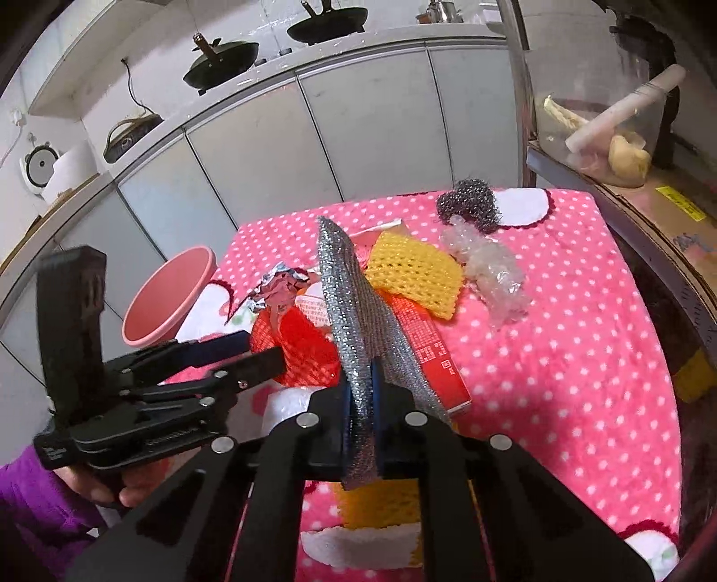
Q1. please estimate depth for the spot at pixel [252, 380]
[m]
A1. 0.144 m.

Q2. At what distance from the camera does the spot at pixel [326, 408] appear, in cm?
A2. 8.9 cm.

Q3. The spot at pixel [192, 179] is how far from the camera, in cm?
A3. 75.3 cm.

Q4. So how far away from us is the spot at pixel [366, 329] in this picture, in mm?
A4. 120 mm.

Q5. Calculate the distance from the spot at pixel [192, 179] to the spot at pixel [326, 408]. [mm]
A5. 967 mm.

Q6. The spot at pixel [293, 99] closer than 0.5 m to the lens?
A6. No.

